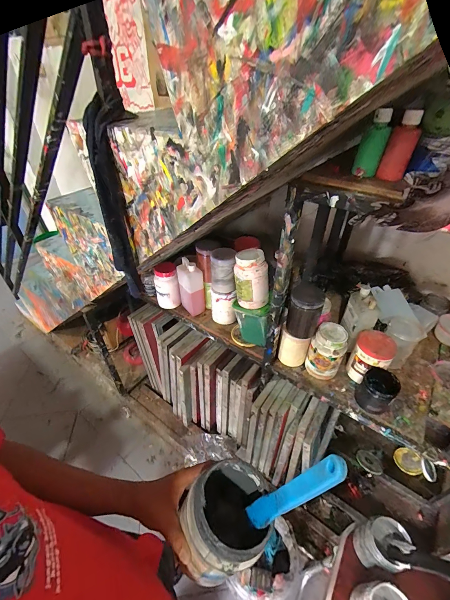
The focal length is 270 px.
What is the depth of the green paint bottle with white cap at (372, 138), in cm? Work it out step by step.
Endpoints: (388, 107), (360, 178)
True size: about 13.3 cm
Apparent size = sqrt((388 - 360)^2 + (178 - 107)^2) = 76 px
Depth = focal length * true size / apparent size = 270 * 13.3 / 76 = 47.2 cm
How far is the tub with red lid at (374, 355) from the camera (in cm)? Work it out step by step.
Endpoints: (379, 331), (358, 383)
True size: about 16.8 cm
Apparent size = sqrt((379 - 358)^2 + (383 - 331)^2) = 56 px
Depth = focal length * true size / apparent size = 270 * 16.8 / 56 = 81.0 cm
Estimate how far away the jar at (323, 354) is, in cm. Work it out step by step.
Endpoints: (338, 324), (314, 377)
True size: about 17.7 cm
Apparent size = sqrt((338 - 314)^2 + (377 - 324)^2) = 58 px
Depth = focal length * true size / apparent size = 270 * 17.7 / 58 = 82.4 cm
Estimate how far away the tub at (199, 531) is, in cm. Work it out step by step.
Endpoints: (220, 461), (220, 584)
True size: about 15.7 cm
Apparent size = 584 - 461 = 123 px
Depth = focal length * true size / apparent size = 270 * 15.7 / 123 = 34.5 cm
